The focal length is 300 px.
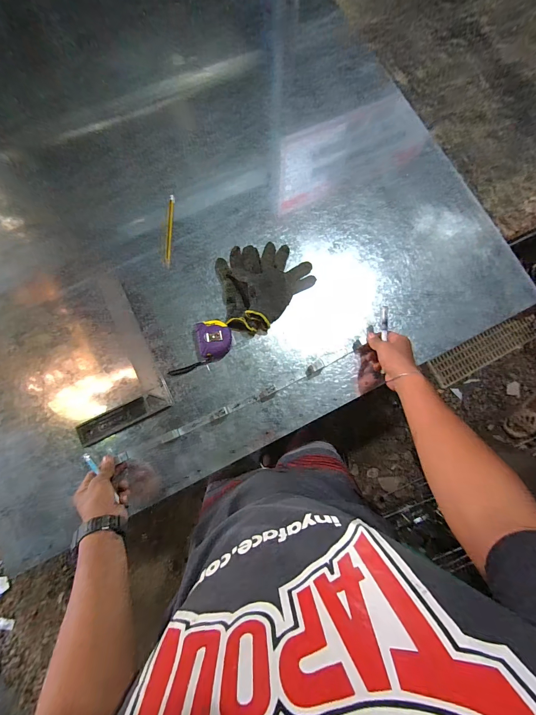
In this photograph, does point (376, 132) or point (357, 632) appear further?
point (376, 132)

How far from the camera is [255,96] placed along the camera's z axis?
1.347m

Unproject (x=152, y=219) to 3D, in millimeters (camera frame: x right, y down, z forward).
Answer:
(-261, -309, 675)

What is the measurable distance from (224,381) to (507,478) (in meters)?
0.460

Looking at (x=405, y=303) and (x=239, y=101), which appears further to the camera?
(x=239, y=101)

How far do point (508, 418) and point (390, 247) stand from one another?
1171 mm

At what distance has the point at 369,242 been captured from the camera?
2.204 feet

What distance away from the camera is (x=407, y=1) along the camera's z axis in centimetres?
80.4

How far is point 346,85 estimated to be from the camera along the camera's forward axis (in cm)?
75.2

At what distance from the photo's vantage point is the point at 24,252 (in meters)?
1.483

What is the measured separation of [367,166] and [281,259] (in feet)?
1.040

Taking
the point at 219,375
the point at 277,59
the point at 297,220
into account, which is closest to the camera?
the point at 219,375

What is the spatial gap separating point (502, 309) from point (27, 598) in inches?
75.33

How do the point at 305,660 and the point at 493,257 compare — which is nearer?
the point at 305,660

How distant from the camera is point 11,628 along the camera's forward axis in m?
1.186

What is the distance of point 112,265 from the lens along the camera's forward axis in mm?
651

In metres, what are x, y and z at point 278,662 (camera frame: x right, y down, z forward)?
(0.007, 0.211, 0.208)

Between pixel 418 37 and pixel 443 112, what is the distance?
0.259 metres

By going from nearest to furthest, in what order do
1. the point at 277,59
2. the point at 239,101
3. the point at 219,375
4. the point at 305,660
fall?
1. the point at 305,660
2. the point at 219,375
3. the point at 277,59
4. the point at 239,101

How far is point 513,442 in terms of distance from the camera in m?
1.321

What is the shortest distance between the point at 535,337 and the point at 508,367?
0.614ft

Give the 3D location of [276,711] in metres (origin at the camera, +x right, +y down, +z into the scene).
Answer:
(0.005, 0.211, 0.179)

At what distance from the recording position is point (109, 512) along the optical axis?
47.4 cm
